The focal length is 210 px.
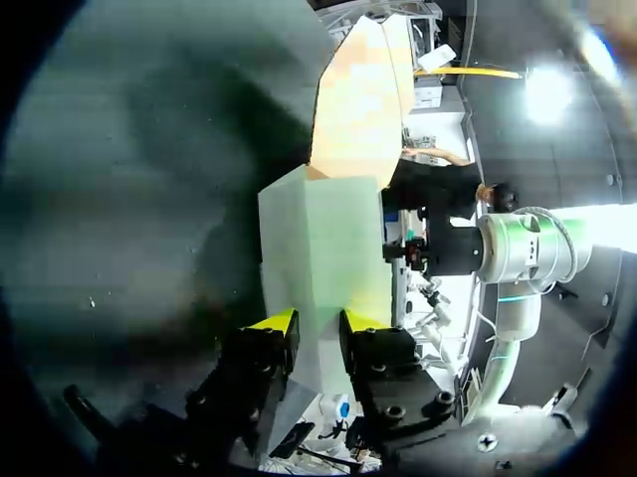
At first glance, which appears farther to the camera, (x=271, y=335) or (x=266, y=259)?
(x=266, y=259)

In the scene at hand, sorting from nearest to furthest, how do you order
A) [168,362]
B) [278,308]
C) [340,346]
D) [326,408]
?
[168,362] → [340,346] → [278,308] → [326,408]

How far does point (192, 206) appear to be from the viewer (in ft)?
0.296

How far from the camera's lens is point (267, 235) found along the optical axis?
0.129 metres

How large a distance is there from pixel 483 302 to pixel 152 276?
5.367m

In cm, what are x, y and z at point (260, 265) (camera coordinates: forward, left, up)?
(13.5, 4.0, -2.2)

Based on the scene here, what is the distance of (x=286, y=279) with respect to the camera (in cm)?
12.1

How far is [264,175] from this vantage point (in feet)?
0.471

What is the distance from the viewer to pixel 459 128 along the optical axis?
12.453 feet

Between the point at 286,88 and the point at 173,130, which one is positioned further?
the point at 286,88

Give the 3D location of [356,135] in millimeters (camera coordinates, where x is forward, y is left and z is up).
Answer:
(149, -28, 76)

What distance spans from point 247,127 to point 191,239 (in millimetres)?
85

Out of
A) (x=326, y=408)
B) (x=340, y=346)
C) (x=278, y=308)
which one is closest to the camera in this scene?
(x=340, y=346)

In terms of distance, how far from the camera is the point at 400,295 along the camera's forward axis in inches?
59.06

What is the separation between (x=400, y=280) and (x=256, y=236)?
157.8 cm

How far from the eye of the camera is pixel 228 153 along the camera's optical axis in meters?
0.111

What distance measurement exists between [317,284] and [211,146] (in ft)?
0.317

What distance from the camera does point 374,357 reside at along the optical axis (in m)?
0.068

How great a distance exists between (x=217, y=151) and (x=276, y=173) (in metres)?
0.058

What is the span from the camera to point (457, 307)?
13.087 ft

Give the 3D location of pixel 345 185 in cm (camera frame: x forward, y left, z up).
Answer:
(10.7, -1.3, 2.5)

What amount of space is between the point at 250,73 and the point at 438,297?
160.8cm

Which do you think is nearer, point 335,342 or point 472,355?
point 335,342
